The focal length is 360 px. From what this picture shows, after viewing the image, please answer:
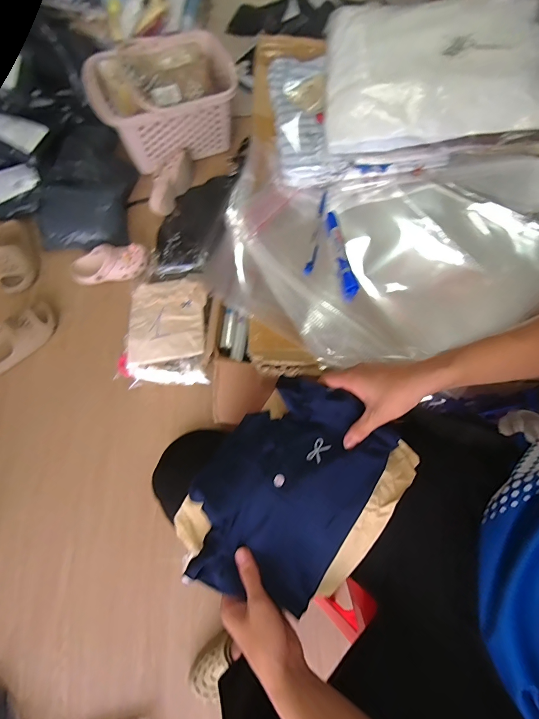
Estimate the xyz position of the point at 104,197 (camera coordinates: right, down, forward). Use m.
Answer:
(-0.508, -0.496, 1.093)

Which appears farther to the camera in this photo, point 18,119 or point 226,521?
point 18,119

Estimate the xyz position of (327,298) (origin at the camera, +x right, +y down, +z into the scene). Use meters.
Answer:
(0.082, -0.086, 0.503)

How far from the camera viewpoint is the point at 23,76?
110.4 cm

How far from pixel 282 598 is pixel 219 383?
0.501m

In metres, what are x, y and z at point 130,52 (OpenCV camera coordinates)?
(-0.412, -0.911, 1.055)

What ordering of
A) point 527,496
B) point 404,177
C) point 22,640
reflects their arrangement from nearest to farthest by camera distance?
point 527,496 → point 404,177 → point 22,640

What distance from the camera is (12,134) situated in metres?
1.061

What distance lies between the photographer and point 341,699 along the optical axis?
367mm

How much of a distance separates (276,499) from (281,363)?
6.60 inches

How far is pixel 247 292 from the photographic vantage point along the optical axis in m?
0.488

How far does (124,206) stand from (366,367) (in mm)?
1096

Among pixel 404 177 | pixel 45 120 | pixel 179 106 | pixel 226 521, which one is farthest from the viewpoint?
pixel 45 120

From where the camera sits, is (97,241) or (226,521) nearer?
(226,521)

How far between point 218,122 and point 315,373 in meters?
1.029

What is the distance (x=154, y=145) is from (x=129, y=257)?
14.67 inches

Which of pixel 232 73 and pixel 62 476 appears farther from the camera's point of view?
pixel 232 73

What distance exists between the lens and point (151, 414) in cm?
102.3

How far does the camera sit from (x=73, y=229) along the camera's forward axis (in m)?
1.094

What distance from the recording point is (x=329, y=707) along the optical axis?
13.91 inches

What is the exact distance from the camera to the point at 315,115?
0.531m

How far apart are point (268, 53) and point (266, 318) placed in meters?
0.432

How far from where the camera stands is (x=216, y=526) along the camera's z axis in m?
0.411
